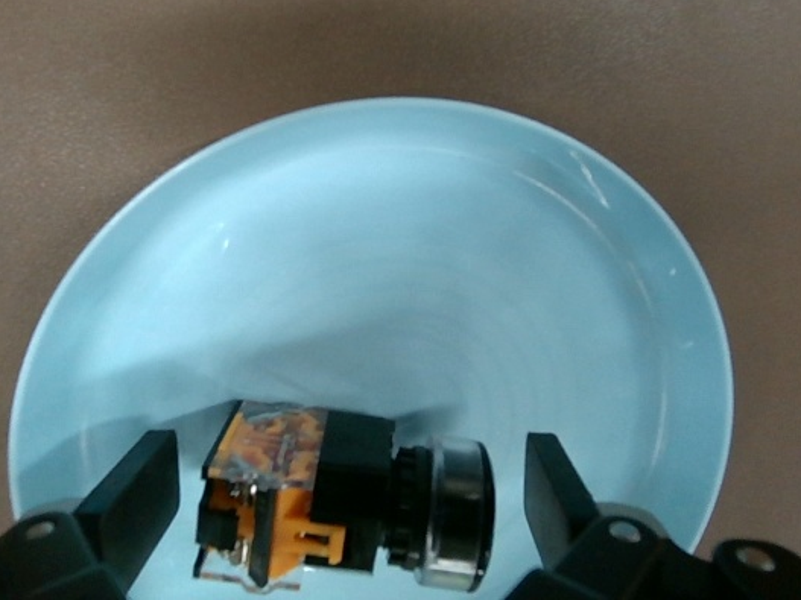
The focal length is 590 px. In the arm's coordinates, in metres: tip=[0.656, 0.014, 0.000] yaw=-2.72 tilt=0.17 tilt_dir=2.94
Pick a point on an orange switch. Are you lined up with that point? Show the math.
Orange switch: pixel (336, 494)
Spot straight below the gripper: (350, 464)
Error right in the image ~ -0.005 m
Error up in the image ~ 0.012 m (measured parallel to the ground, though from here the point appears below the landing spot)
Image right, in the arm's axes = (cos(yaw), sin(yaw)) = (cos(-2.72), sin(-2.72)) = (-0.912, -0.409)
Image up, in the arm's axes = (-sin(yaw), cos(yaw)) = (0.409, -0.912)
Move = error right * image right + error up * image up = -0.005 * (-0.912, -0.409) + 0.012 * (0.409, -0.912) = (0.009, -0.009) m
New position = tip + move = (0.656, 0.014) + (0.009, -0.009) = (0.665, 0.005) m
Length of the move = sqrt(0.009**2 + (-0.009)**2) = 0.013 m
Lined up (within 0.02 m)? 0.013 < 0.02, so yes
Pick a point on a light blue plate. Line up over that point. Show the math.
Light blue plate: pixel (398, 236)
Spot straight below the gripper: (350, 464)
Error right in the image ~ 0.014 m
Error up in the image ~ 0.065 m
Image right, in the arm's axes = (cos(yaw), sin(yaw)) = (cos(-2.72), sin(-2.72)) = (-0.912, -0.409)
Image up, in the arm's axes = (-sin(yaw), cos(yaw)) = (0.409, -0.912)
Move = error right * image right + error up * image up = 0.014 * (-0.912, -0.409) + 0.065 * (0.409, -0.912) = (0.014, -0.065) m
New position = tip + move = (0.656, 0.014) + (0.014, -0.065) = (0.670, -0.051) m
Length of the move = sqrt(0.014**2 + (-0.065)**2) = 0.066 m
Lined up before moving (within 0.02 m)? 0.066 >= 0.02, so no
